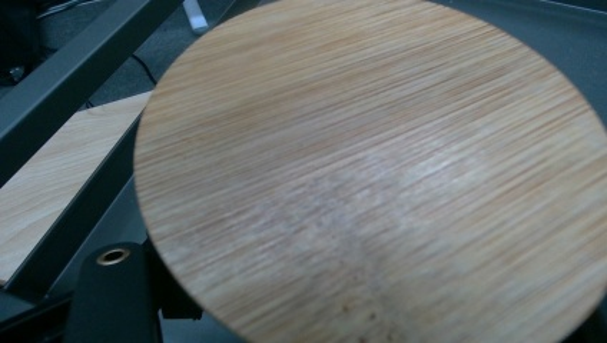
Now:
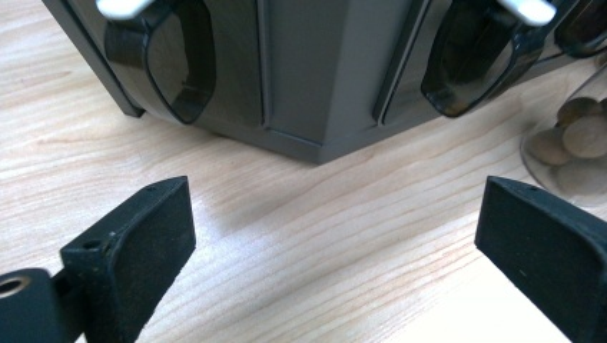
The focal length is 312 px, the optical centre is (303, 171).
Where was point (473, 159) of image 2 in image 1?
out of view
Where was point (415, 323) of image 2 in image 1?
out of view
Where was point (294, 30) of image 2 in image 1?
out of view
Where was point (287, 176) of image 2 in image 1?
out of view
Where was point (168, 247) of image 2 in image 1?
on the gripper
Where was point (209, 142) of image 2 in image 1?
out of view
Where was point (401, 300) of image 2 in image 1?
out of view
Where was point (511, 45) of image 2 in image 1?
out of view
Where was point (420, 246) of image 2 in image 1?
out of view
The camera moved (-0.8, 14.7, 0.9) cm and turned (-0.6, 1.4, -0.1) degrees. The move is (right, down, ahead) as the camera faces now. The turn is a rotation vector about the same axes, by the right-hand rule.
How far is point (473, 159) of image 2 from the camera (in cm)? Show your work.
In image 1: out of view, so can't triangulate
Estimated depth ~ 20.6 cm
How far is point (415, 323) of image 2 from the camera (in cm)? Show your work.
In image 1: out of view, so can't triangulate
Estimated depth ~ 15.1 cm
